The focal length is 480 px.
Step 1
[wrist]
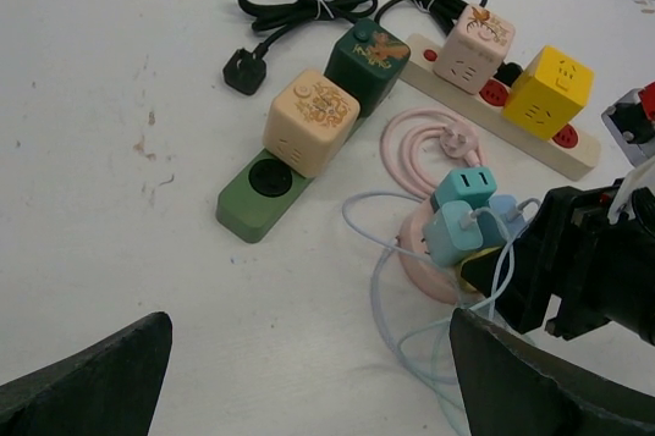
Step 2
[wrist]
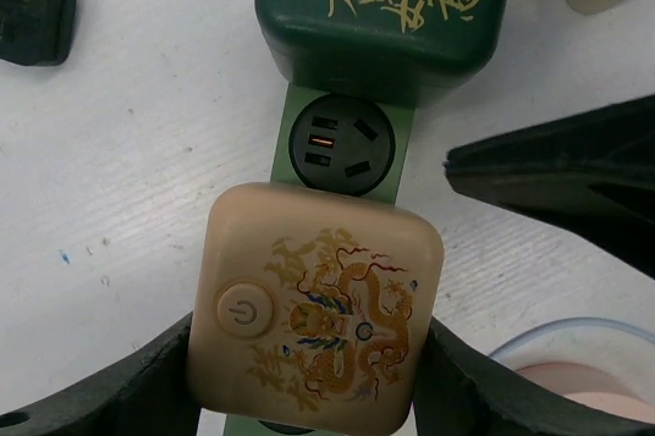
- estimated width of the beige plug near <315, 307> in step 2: 2 inches
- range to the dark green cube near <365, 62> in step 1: 16 inches
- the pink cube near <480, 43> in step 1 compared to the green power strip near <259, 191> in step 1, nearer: The green power strip
